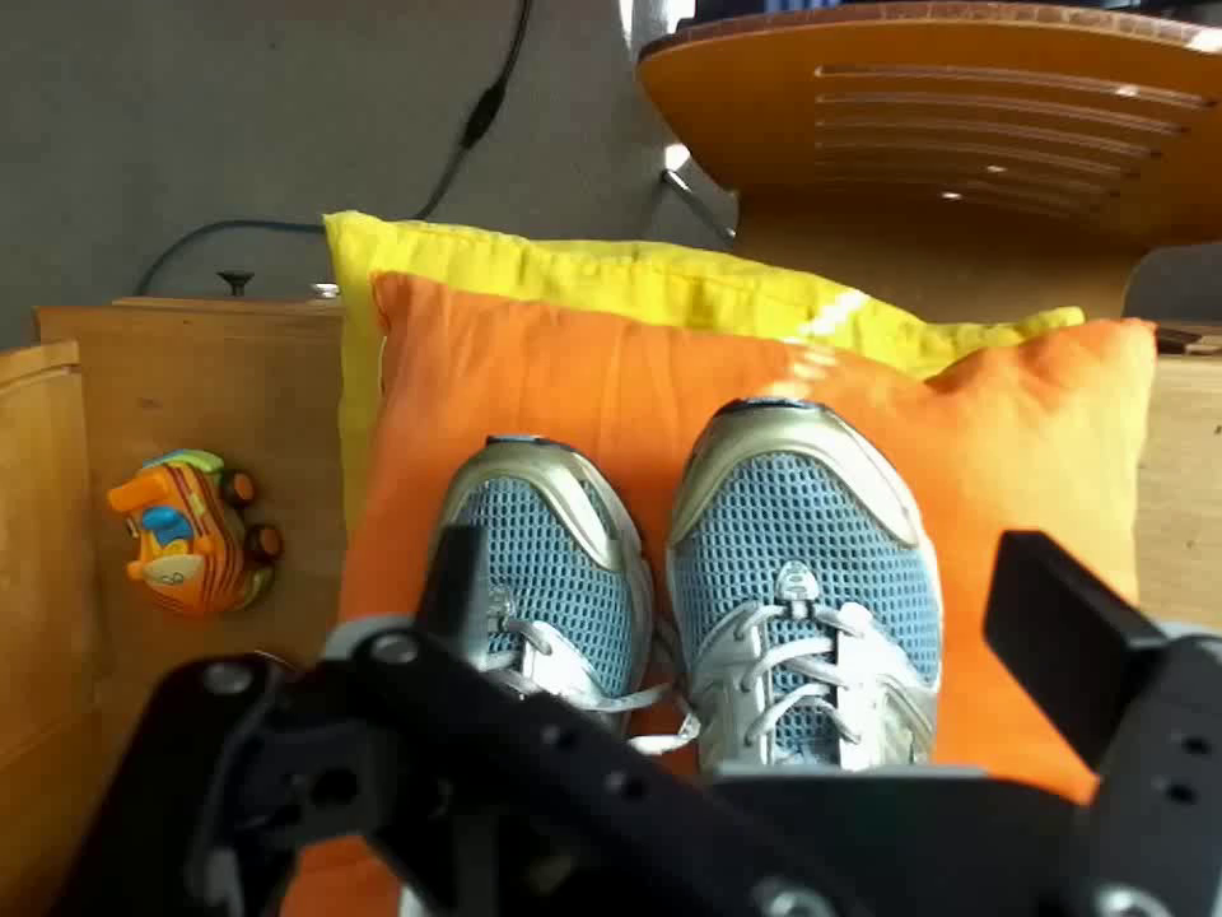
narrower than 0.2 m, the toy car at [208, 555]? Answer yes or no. Yes.
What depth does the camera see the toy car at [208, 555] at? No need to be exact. 64 cm.
